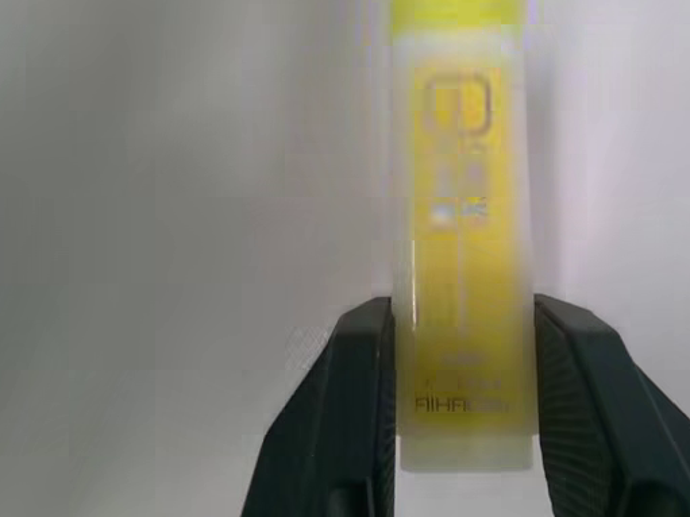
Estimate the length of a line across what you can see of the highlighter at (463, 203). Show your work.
Physical size ~ 2.0 cm
Edges: (397, 205), (526, 202)
Size in the image = sqrt((526 - 397)**2 + (205 - 202)**2) = 129 px
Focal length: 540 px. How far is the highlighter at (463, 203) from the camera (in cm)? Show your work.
Distance = focal length * physical size / size in the image = 540 * 2.0 / 129 = 8.4 cm
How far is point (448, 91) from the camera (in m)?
0.085
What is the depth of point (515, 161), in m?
0.085
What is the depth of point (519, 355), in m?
0.083
